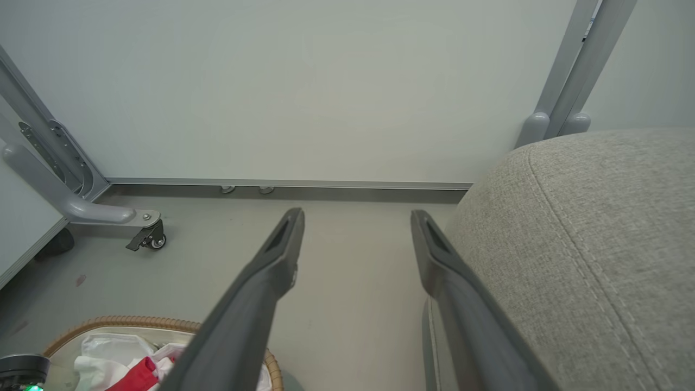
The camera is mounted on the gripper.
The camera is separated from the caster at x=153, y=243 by 54.8 centimeters.
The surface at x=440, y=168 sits 53.7 centimeters from the camera.
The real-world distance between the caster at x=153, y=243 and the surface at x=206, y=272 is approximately 14.1 centimeters.
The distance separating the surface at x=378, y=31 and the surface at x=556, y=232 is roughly 35.6 centimeters.
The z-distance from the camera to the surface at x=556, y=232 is 15.5 centimeters.
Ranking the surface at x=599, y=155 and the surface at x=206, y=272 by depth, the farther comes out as the surface at x=206, y=272.
